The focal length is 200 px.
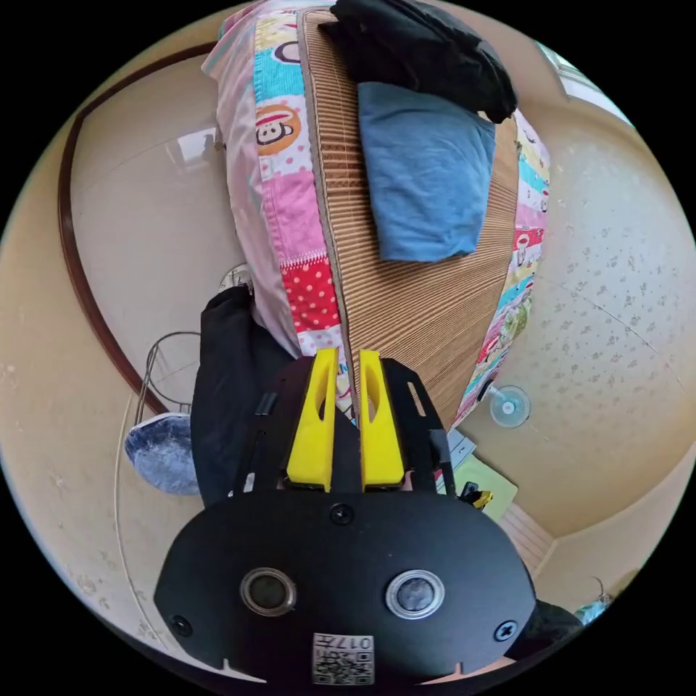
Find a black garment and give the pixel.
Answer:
[428, 51]

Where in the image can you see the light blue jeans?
(424, 174)

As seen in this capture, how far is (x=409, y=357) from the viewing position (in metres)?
0.593

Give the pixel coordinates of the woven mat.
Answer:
(428, 312)
